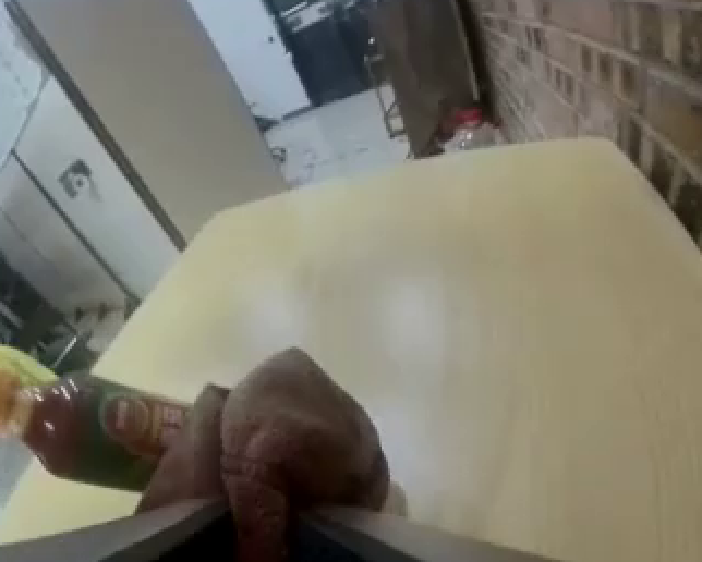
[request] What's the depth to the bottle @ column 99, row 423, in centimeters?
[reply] 10.6 cm.
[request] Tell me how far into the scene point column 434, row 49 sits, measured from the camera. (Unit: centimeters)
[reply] 151.0 cm.
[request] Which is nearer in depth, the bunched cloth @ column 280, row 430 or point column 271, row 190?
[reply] The bunched cloth @ column 280, row 430.
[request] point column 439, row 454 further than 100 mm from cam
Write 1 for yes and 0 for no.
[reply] 1
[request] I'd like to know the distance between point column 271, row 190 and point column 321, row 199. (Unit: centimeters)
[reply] 175.4 cm.
